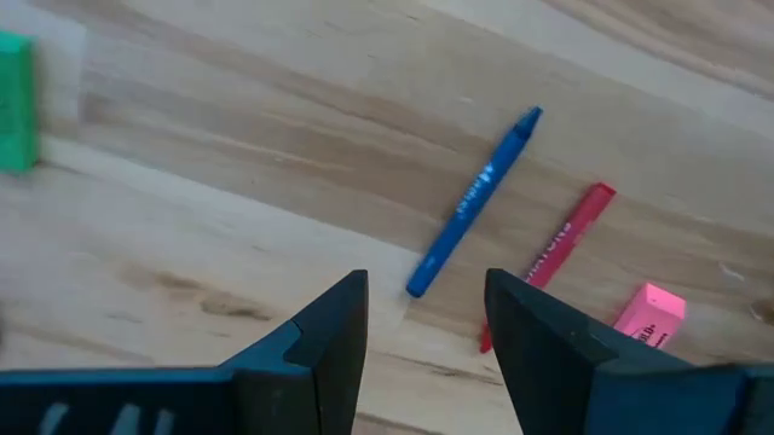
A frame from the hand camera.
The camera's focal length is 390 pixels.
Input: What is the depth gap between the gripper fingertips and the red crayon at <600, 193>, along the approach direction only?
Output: About 1.9 inches.
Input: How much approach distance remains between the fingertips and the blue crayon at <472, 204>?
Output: About 1.9 inches.
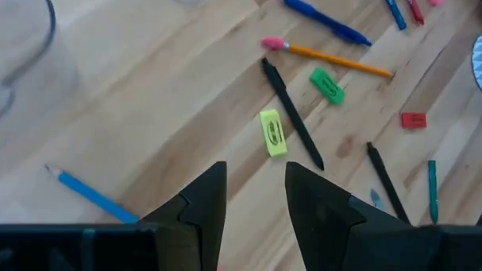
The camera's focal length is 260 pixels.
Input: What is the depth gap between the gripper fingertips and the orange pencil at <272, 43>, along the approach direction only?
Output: About 8.5 inches.
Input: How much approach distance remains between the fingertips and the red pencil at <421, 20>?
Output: About 12.9 inches.
